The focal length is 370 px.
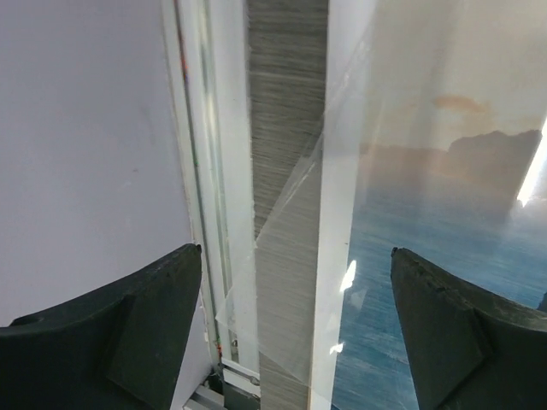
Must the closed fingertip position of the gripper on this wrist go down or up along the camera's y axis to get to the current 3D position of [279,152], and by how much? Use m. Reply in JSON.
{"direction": "up", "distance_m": 0.045}

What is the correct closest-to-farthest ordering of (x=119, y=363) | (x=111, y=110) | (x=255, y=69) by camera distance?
(x=119, y=363)
(x=255, y=69)
(x=111, y=110)

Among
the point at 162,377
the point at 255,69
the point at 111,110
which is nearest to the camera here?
the point at 162,377

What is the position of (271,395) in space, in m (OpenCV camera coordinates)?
(-0.001, 0.159, 0.308)

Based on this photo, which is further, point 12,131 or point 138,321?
point 12,131

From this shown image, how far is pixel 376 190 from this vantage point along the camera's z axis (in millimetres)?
165

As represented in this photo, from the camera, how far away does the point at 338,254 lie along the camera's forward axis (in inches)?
7.66

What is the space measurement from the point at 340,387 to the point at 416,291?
0.556 feet

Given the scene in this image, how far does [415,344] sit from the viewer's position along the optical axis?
114 millimetres

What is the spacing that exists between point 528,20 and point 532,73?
0.017 metres

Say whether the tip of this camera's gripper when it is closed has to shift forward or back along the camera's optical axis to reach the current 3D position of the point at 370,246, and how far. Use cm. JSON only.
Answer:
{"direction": "forward", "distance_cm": 3.2}

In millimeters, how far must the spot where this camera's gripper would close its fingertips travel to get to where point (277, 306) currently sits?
107

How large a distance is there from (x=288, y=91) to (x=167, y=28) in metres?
0.122

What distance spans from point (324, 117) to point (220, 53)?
0.229 ft

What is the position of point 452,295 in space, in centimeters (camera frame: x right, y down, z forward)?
(4.5, 2.3, 8.8)

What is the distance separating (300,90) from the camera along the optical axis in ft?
0.528

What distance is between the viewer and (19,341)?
0.183 ft

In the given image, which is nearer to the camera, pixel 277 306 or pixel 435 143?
pixel 435 143

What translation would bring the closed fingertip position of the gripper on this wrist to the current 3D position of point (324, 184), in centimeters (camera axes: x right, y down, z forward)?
(1.6, -2.9, 2.8)

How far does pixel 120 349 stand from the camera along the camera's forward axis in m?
0.085

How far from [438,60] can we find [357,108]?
0.116 ft

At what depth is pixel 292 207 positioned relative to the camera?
0.643 feet

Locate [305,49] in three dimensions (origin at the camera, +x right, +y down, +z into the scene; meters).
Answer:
(0.013, -0.064, 0.151)

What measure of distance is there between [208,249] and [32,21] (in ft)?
0.662

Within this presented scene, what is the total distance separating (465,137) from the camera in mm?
135

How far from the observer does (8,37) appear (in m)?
0.168
